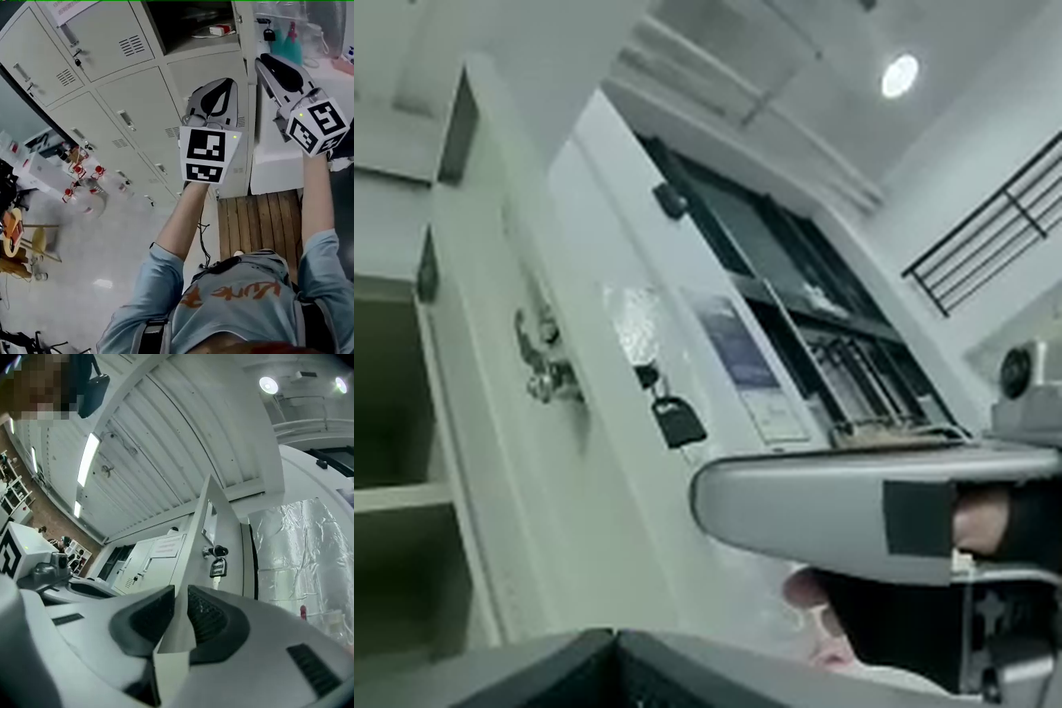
**Question:** Depth reading at the spot at pixel 976,152 in centimetres? Just the number.
**Answer:** 613

**Question:** closer to camera: the spot at pixel 768,699 or the spot at pixel 896,651?
**Answer:** spot at pixel 768,699

**Question:** Depth check: is the spot at pixel 689,290 in front of the spot at pixel 919,341 from the camera's point of view?
**Answer:** yes

**Question:** Judging from the image, how far is the spot at pixel 710,107 from the spot at pixel 768,699 in centimetres? Just the number.
**Answer:** 515

**Question:** Looking at this photo, what's the depth of the spot at pixel 710,107 in centimetres? Just the number.
**Answer:** 458

